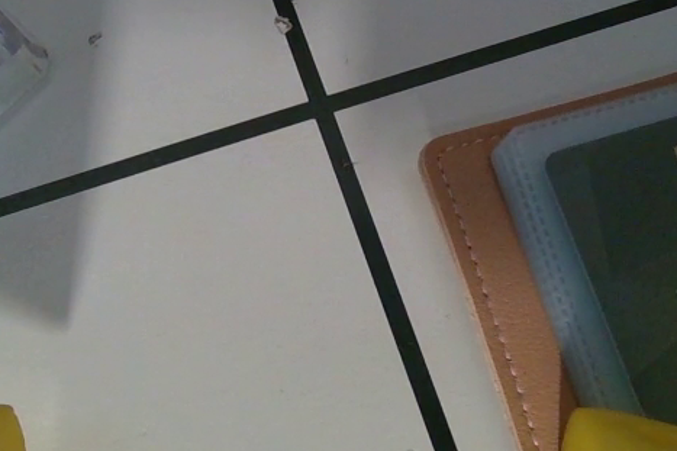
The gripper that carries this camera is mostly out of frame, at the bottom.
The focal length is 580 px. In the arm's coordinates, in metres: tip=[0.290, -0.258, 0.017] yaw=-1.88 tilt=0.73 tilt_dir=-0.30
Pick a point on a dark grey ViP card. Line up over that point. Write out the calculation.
Dark grey ViP card: pixel (654, 196)
Going straight down, the gripper lands at: (291, 432)
Error right in the picture ≈ 0.064 m
Error up in the picture ≈ 0.040 m
Picture right, in the arm's axes = (cos(yaw), sin(yaw)) = (cos(-1.88), sin(-1.88)) = (-0.304, -0.953)
Picture up, in the arm's axes = (-sin(yaw), cos(yaw)) = (0.953, -0.304)
Move = error right × picture right + error up × picture up = 0.064 × (-0.304, -0.953) + 0.040 × (0.953, -0.304) = (0.019, -0.073) m
Goal = tip + move = (0.290, -0.258) + (0.019, -0.073) = (0.309, -0.331) m
Distance to move = √(0.019² + (-0.073)²) = 0.075 m
Lined up to begin with (within 0.02 m)? 0.075 ≥ 0.02, so no
